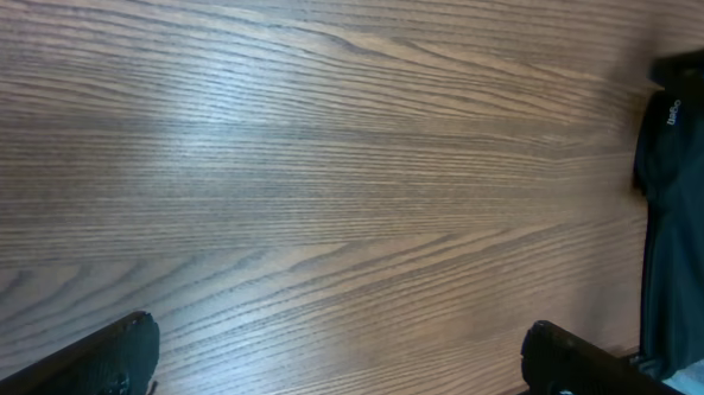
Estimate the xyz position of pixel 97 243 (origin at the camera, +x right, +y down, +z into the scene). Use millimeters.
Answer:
(-157, 29, 233)

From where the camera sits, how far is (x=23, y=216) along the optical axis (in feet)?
0.701

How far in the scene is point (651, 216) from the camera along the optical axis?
1.698 feet

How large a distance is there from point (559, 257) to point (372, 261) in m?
0.252

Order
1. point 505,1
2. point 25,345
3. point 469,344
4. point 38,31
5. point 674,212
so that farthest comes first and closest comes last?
1. point 674,212
2. point 469,344
3. point 505,1
4. point 25,345
5. point 38,31

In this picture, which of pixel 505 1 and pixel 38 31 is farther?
pixel 505 1

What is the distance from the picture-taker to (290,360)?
1.016 ft

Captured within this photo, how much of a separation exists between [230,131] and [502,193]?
26.7cm

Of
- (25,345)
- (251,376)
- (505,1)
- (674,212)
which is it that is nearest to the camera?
(25,345)

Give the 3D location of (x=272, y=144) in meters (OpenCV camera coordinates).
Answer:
(-0.056, -0.038, 0.272)

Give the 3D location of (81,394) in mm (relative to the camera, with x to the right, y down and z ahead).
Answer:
(-49, 36, 68)

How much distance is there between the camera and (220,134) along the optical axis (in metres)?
0.255

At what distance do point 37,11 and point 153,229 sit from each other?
0.444ft

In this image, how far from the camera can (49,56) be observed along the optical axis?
20.7 cm

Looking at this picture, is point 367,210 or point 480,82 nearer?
point 367,210

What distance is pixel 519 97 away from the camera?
14.69 inches

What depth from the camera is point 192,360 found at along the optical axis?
273 millimetres

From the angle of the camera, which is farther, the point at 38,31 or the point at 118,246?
the point at 118,246

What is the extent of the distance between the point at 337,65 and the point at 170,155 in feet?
0.437

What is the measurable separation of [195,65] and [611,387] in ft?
0.833

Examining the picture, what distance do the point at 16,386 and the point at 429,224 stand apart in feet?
1.039

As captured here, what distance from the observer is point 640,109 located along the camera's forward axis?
1.535ft

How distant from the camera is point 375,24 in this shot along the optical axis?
0.292 meters
